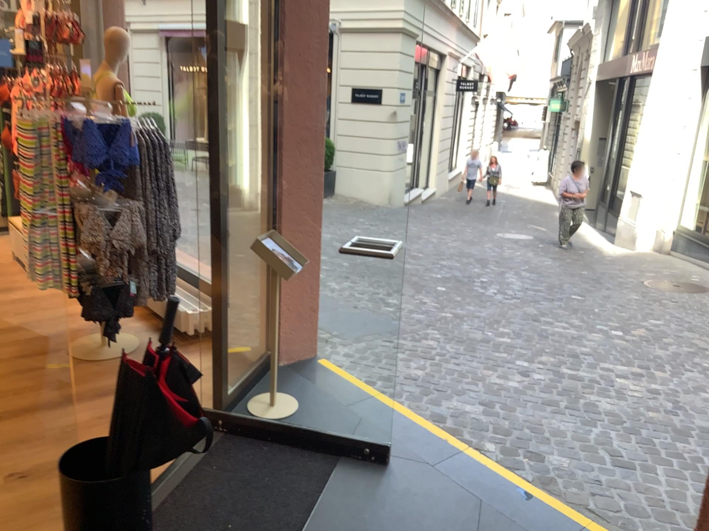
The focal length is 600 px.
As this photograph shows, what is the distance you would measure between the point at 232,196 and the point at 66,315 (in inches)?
62.4

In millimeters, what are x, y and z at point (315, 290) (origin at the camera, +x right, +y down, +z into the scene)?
(-195, 146, 3518)

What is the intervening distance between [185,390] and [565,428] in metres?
2.23

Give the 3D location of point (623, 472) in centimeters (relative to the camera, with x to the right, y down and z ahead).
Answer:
(126, 95, 273)

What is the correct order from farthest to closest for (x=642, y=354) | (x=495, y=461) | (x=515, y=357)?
(x=642, y=354) → (x=515, y=357) → (x=495, y=461)

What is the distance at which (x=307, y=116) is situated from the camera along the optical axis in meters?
3.11

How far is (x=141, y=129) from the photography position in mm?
3105

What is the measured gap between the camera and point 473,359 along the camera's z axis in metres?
4.21

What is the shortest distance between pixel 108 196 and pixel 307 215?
3.42 ft

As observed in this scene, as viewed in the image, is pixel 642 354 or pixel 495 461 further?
pixel 642 354

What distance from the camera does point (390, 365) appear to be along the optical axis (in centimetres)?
394

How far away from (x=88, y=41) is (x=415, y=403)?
3372 millimetres

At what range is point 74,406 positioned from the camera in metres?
2.95

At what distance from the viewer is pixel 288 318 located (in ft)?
11.2

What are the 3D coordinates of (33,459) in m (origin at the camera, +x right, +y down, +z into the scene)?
(-1.33, 0.82, 2.51)

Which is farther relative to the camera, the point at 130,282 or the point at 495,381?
the point at 495,381

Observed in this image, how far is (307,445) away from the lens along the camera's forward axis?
264cm

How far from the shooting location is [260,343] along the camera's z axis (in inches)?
138

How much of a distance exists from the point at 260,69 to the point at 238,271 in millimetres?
1162

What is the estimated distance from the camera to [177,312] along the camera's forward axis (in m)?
3.85

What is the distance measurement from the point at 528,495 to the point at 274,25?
2466 mm

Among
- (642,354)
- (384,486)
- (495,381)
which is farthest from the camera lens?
(642,354)

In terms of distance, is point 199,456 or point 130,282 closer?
point 199,456
